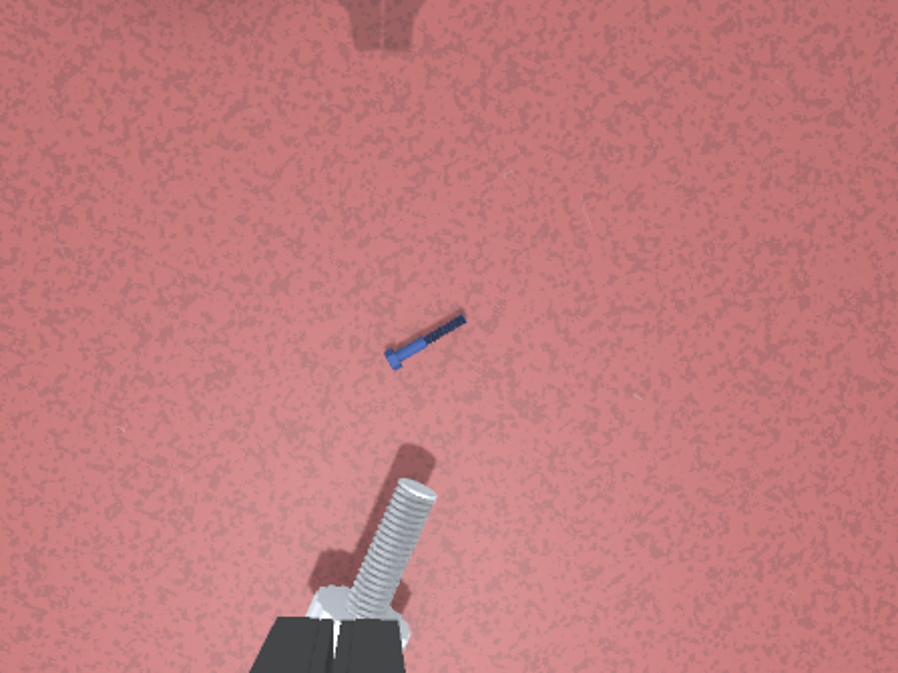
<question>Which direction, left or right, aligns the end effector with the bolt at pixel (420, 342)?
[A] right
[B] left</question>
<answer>[A] right</answer>
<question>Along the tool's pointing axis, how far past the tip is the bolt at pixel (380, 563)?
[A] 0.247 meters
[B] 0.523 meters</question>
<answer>[A] 0.247 meters</answer>
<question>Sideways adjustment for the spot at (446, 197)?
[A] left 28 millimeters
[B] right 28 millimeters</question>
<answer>[B] right 28 millimeters</answer>
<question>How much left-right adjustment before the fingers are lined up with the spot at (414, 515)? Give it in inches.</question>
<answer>right 0.5 inches</answer>
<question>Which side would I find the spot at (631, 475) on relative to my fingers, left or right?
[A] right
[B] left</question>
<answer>[A] right</answer>
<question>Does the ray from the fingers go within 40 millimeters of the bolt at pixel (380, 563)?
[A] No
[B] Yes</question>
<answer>[A] No</answer>
